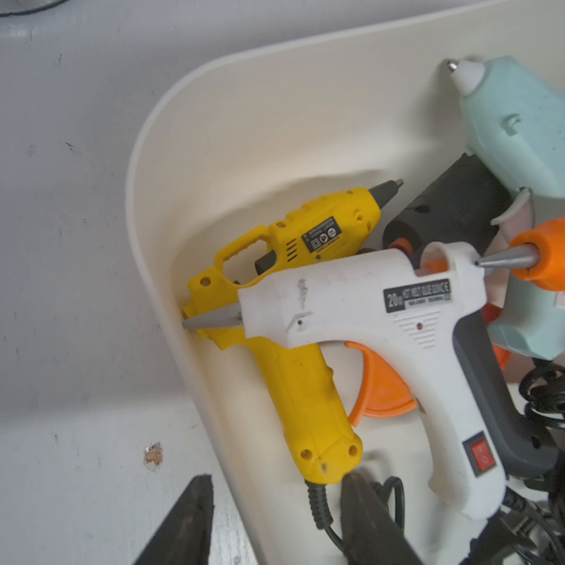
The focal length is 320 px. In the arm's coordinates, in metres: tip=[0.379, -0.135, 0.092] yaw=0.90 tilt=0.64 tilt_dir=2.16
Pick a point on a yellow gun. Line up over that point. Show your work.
Yellow gun: pixel (324, 232)
Going straight down, the gripper lands at: (214, 412)
Error right in the image ≈ 0.045 m
Error up in the image ≈ 0.082 m
Image right, in the arm's axes = (cos(yaw), sin(yaw)) = (cos(0.90), sin(0.90)) = (0.622, 0.783)
Image up, in the arm's axes = (-sin(yaw), cos(yaw)) = (-0.783, 0.622)
Move = error right · image right + error up · image up = 0.045 · (0.622, 0.783) + 0.082 · (-0.783, 0.622) = (-0.036, 0.086) m
Goal = tip + move = (0.379, -0.135) + (-0.036, 0.086) = (0.343, -0.049) m
Length of the move = √((-0.036)² + 0.086²) = 0.093 m
Lined up to begin with (within 0.02 m)? 0.093 ≥ 0.02, so no
